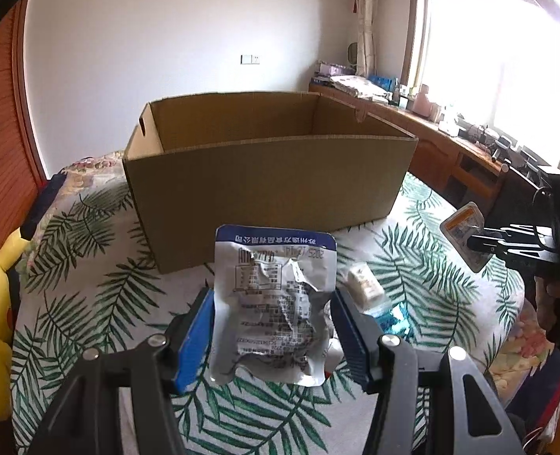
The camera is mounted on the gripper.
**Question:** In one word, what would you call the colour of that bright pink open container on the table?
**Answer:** Brown

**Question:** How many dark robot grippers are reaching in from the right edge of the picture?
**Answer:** Just one

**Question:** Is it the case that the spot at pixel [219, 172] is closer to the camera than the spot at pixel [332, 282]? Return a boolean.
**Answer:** false

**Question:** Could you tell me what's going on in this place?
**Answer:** A table covered with a leaf-patterned cloth holds a large open brown box and a few small items. In front, dark gripper fingers are around a clear, blue-topped object, while another dark gripper at the right holds a small greyish item. Behind them are a pale wall, a cluttered wooden desk and a bright window.

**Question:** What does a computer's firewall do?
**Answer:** Filters network traffic

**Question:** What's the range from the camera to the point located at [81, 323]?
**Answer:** about 15.5 cm

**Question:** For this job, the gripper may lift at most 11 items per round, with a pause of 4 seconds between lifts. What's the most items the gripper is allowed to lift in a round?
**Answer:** It may lift at most 11 items per round.

